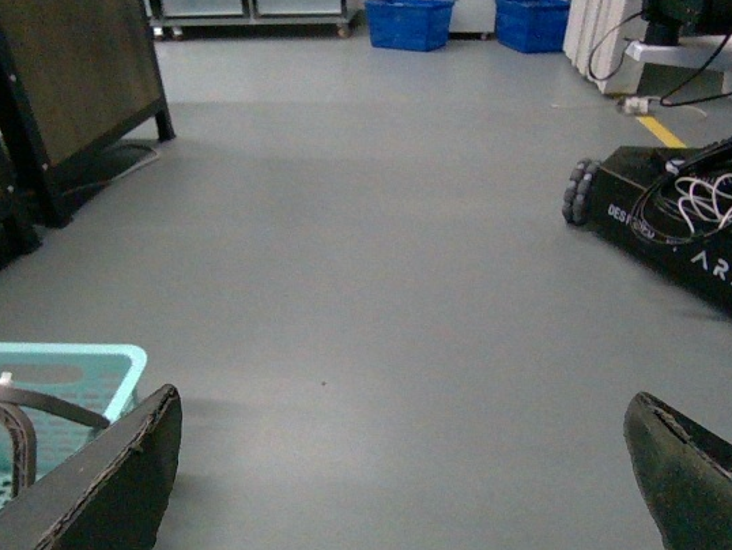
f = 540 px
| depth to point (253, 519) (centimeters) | 66.4 |
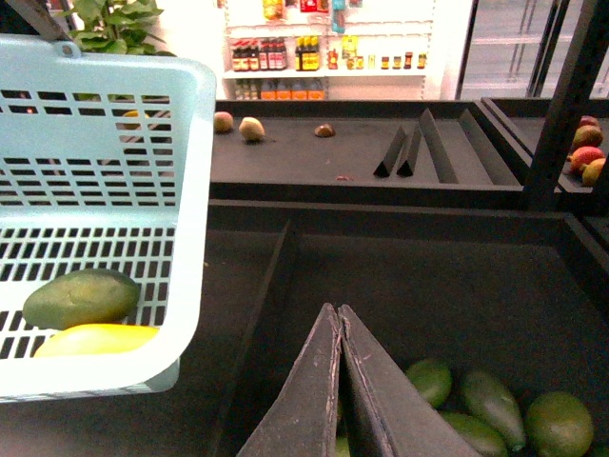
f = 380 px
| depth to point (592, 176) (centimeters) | 93.4 |
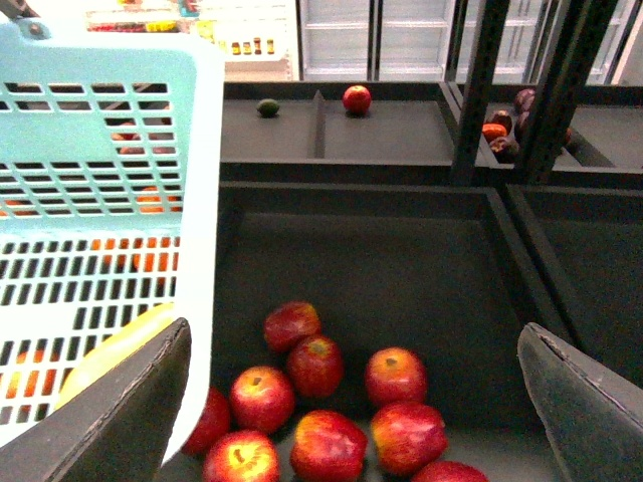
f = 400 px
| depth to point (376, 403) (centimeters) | 50.6 |
